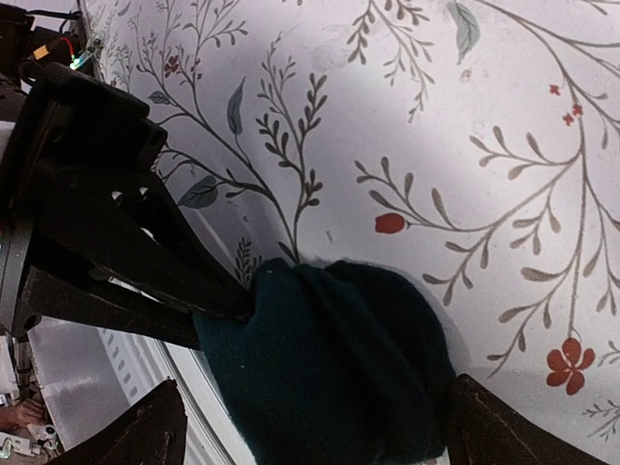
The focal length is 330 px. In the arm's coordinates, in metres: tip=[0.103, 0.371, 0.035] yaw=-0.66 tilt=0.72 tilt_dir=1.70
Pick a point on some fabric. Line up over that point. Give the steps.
Fabric: pixel (336, 375)
Going straight down, the gripper lands at: (316, 398)
Gap right in the picture ≈ 0.006 m
Gap up in the picture ≈ 0.009 m
Picture right, in the arm's axes = (cos(yaw), sin(yaw)) = (cos(-0.66), sin(-0.66)) = (0.790, -0.613)
Picture up, in the arm's axes = (-sin(yaw), cos(yaw)) = (0.613, 0.790)
Move = gap right × picture right + gap up × picture up = 0.006 × (0.790, -0.613) + 0.009 × (0.613, 0.790) = (0.010, 0.003) m
Goal = tip + move = (0.103, 0.371) + (0.010, 0.003) = (0.113, 0.374) m
Distance to move = √(0.010² + 0.003²) = 0.010 m
Lined up before the move (within 0.02 m)? 0.010 < 0.02, so yes
